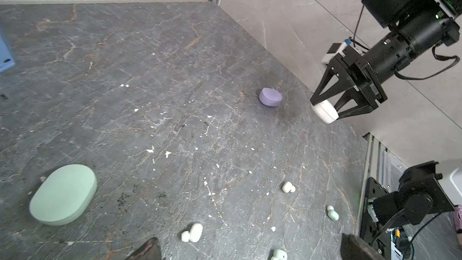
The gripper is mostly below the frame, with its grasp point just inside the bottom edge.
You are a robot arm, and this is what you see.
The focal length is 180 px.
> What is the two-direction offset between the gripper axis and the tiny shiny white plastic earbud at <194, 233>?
left by 75 mm and down by 115 mm
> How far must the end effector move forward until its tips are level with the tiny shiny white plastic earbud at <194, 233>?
104 mm
